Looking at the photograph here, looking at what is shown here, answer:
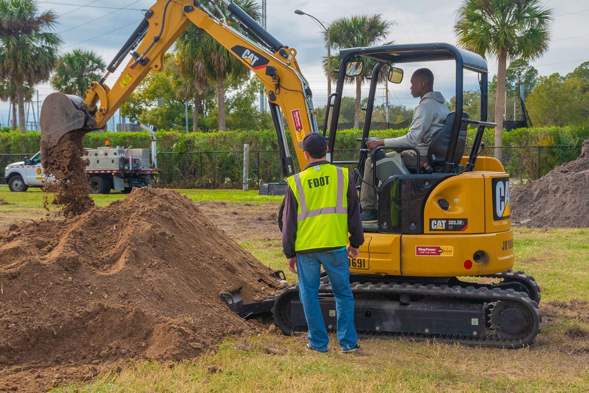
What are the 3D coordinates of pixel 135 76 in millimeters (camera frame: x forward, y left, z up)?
(7315, 2259, 1712)

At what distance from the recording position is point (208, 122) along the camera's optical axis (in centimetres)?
5263

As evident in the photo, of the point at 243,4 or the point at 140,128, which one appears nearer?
the point at 243,4

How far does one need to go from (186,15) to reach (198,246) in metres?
3.13

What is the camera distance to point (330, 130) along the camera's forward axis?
5465mm

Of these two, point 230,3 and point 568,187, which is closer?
point 230,3

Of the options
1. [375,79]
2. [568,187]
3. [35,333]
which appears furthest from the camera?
[568,187]

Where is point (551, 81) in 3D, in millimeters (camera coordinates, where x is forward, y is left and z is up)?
(56421, -28048, 12589)

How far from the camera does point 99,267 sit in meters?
5.40

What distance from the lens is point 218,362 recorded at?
14.3 feet

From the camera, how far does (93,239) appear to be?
5.85 metres

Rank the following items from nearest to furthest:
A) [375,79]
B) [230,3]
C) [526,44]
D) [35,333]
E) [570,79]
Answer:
[35,333] < [375,79] < [230,3] < [526,44] < [570,79]

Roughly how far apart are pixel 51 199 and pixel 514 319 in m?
17.4

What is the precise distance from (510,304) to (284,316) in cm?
224

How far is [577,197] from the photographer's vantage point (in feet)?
43.0

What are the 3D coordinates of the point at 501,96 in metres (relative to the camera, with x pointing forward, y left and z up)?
(21.27, -8.51, 4.13)

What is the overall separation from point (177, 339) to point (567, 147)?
19052 millimetres

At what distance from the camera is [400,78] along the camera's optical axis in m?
5.47

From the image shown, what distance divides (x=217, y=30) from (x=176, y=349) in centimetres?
424

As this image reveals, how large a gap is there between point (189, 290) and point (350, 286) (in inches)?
69.0

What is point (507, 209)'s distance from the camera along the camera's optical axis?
5.25m

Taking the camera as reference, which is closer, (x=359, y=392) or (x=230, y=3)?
(x=359, y=392)

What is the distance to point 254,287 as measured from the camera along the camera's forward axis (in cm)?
647
